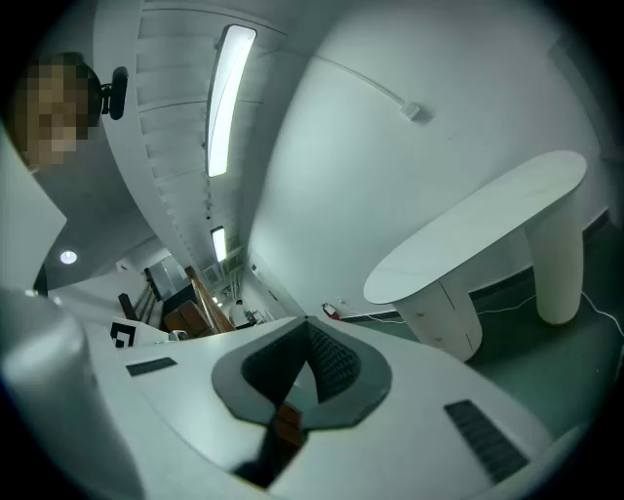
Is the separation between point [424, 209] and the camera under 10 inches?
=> no
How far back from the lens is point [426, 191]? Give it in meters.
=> Roughly 0.742 meters from the viewpoint.
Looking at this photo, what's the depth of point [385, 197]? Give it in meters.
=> Maybe 0.936 meters.
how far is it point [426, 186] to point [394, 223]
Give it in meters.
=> 0.336 meters or so.
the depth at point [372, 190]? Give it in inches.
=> Roughly 38.2 inches from the viewpoint.
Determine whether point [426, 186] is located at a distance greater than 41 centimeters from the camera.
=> yes
